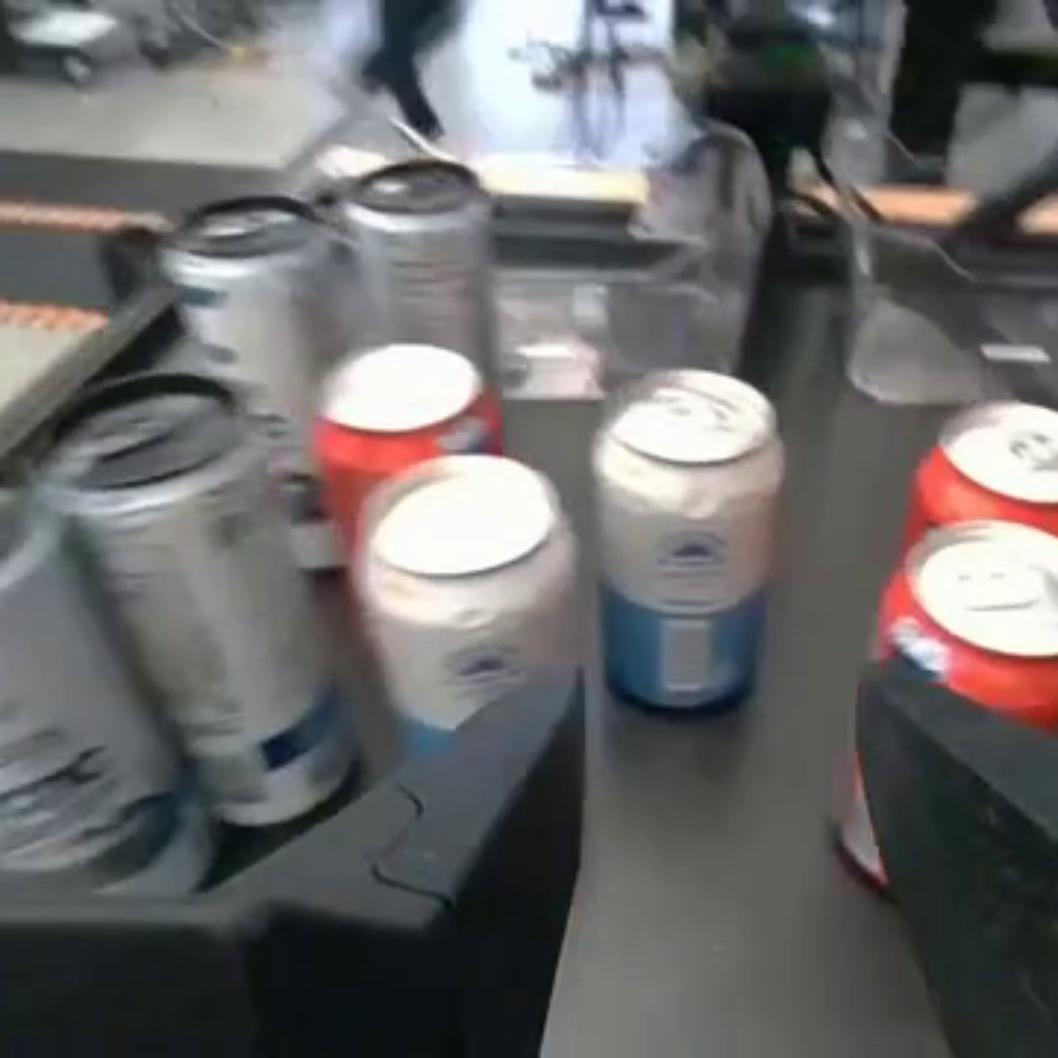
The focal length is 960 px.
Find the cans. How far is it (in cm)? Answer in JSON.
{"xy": [689, 530], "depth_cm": 31.3}
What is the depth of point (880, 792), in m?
0.098
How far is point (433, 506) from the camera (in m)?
0.283
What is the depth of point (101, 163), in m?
2.990
